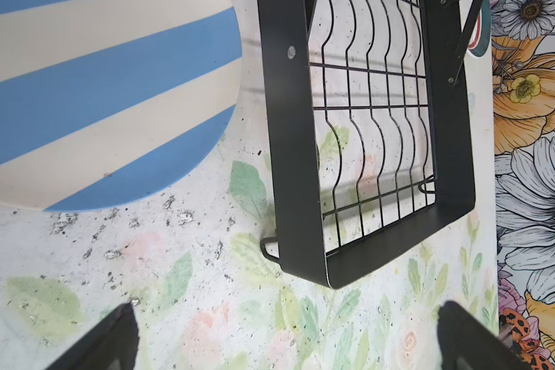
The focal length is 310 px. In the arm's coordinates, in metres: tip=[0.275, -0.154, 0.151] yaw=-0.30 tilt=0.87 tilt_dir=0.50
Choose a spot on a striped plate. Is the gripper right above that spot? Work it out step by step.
Striped plate: at (53, 31)
Spot straight below the gripper: (149, 250)
Gap right in the image ~ -0.059 m
Gap up in the image ~ 0.122 m
Image right, in the arm's axes = (cos(yaw), sin(yaw)) = (cos(-0.30), sin(-0.30)) = (0.955, -0.296)
Image up, in the arm's axes = (-sin(yaw), cos(yaw)) = (0.296, 0.955)
Move = gap right * image right + gap up * image up = -0.059 * (0.955, -0.296) + 0.122 * (0.296, 0.955) = (-0.020, 0.134) m
Target = tip + move = (0.275, -0.154) + (-0.020, 0.134) = (0.255, -0.020) m
Distance to move = sqrt((-0.020)**2 + 0.134**2) = 0.135 m
Lined up (within 0.02 m)? 0.135 >= 0.02, so no
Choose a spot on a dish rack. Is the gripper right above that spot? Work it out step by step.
Dish rack: at (365, 38)
Spot straight below the gripper: (149, 250)
Gap right in the image ~ 0.224 m
Gap up in the image ~ 0.196 m
Image right, in the arm's axes = (cos(yaw), sin(yaw)) = (cos(-0.30), sin(-0.30)) = (0.955, -0.296)
Image up, in the arm's axes = (-sin(yaw), cos(yaw)) = (0.296, 0.955)
Move = gap right * image right + gap up * image up = 0.224 * (0.955, -0.296) + 0.196 * (0.296, 0.955) = (0.272, 0.121) m
Target = tip + move = (0.275, -0.154) + (0.272, 0.121) = (0.547, -0.033) m
Distance to move = sqrt(0.272**2 + 0.121**2) = 0.298 m
Lined up (within 0.02 m)? 0.298 >= 0.02, so no
